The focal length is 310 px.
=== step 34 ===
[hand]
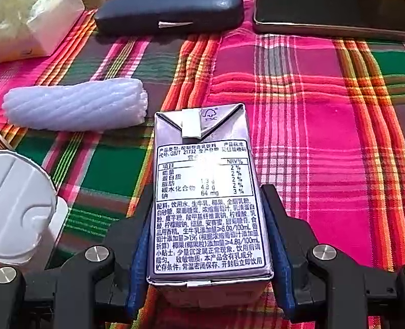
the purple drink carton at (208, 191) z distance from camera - 10.0 cm
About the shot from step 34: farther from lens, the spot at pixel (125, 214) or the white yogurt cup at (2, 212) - The spot at pixel (125, 214)
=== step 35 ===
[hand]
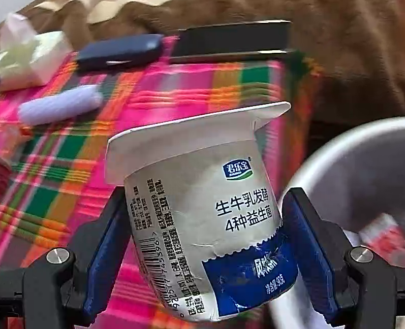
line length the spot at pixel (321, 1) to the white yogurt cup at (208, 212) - 55.3 cm
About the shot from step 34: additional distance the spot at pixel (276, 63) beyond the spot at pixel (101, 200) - 4.3 cm
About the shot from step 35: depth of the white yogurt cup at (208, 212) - 9.2 cm
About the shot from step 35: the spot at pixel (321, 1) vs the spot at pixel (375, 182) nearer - The spot at pixel (375, 182)
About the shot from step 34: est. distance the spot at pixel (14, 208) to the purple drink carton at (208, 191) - 7.6 cm
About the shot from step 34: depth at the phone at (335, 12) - 23.3 cm
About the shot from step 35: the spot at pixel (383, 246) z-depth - 23.1 cm
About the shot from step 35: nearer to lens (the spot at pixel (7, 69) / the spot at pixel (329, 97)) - The spot at pixel (7, 69)
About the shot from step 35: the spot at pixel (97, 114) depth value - 34.9 cm
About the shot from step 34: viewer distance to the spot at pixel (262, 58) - 22.1 cm
